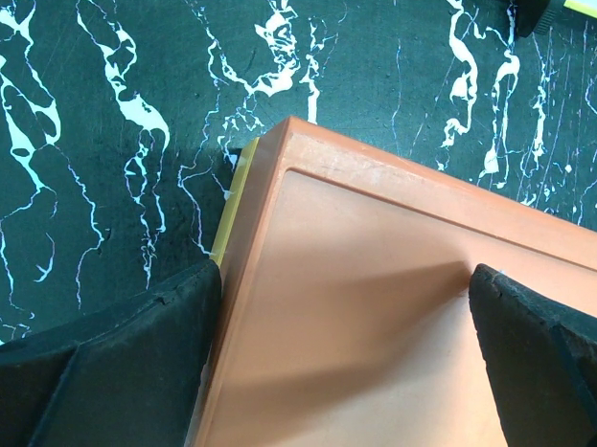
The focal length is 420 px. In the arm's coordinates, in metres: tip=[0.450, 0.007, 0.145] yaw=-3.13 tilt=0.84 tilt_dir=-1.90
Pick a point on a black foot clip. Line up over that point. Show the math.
Black foot clip: pixel (537, 11)
Spot straight below the gripper: (344, 270)
Gap right in the picture ≈ 0.187 m
Gap up in the picture ≈ 0.157 m
Picture right, in the arm's axes = (cos(yaw), sin(yaw)) = (cos(-3.13), sin(-3.13)) = (-1.000, -0.012)
Picture up, in the arm's axes = (-sin(yaw), cos(yaw)) = (0.012, -1.000)
Move = gap right × picture right + gap up × picture up = 0.187 × (-1.000, -0.012) + 0.157 × (0.012, -1.000) = (-0.185, -0.159) m
Target = tip + move = (0.450, 0.007) + (-0.185, -0.159) = (0.265, -0.152) m
Length of the move = √((-0.185)² + (-0.159)²) = 0.244 m
Lined up before the move (within 0.02 m)? 0.244 ≥ 0.02, so no
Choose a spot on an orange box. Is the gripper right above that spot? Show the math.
Orange box: pixel (356, 235)
Spot straight below the gripper: (344, 270)
Gap right in the picture ≈ -0.001 m
Gap up in the picture ≈ 0.015 m
Picture right, in the arm's axes = (cos(yaw), sin(yaw)) = (cos(-3.13), sin(-3.13)) = (-1.000, -0.012)
Picture up, in the arm's axes = (-sin(yaw), cos(yaw)) = (0.012, -1.000)
Move = gap right × picture right + gap up × picture up = -0.001 × (-1.000, -0.012) + 0.015 × (0.012, -1.000) = (0.001, -0.015) m
Target = tip + move = (0.450, 0.007) + (0.001, -0.015) = (0.451, -0.008) m
Length of the move = √(0.001² + (-0.015)²) = 0.015 m
Lined up (within 0.02 m)? 0.015 < 0.02, so yes
